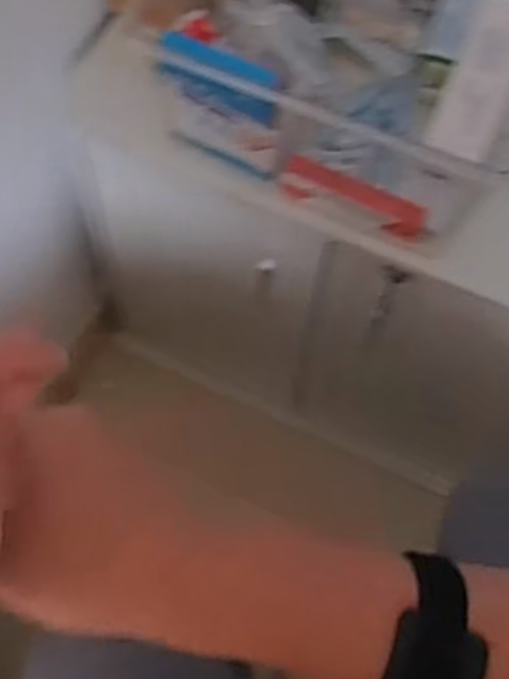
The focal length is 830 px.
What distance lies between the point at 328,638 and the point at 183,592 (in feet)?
0.196

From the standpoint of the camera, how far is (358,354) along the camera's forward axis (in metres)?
0.900

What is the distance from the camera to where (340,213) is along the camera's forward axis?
681 mm

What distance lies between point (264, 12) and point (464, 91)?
17.1cm

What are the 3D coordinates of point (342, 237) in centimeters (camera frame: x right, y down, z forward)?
(7.4, -8.7, 69.9)

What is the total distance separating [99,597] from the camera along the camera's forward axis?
33.3 cm

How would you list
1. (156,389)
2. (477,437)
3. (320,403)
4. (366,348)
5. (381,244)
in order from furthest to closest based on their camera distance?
(156,389) > (320,403) > (366,348) > (477,437) > (381,244)

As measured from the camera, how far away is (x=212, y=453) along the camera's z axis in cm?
125.0

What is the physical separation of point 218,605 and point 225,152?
426 mm

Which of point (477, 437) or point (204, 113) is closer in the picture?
point (204, 113)

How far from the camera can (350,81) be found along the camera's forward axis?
724mm

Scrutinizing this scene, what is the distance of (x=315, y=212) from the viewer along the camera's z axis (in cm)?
69.4

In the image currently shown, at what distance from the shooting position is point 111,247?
0.942 m

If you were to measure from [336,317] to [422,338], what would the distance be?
122mm

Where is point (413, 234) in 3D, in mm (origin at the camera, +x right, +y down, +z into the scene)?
(126, -84, 654)

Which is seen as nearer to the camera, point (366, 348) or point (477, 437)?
point (477, 437)

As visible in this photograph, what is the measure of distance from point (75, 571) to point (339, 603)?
10.5 cm

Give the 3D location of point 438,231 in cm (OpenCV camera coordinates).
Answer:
(15.1, -8.9, 67.9)

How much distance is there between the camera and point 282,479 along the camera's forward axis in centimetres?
130.1

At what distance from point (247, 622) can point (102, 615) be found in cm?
5.6

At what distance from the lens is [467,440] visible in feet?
2.555

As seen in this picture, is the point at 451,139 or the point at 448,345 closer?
the point at 451,139

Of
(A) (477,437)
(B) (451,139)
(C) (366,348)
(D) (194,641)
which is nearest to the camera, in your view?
(D) (194,641)
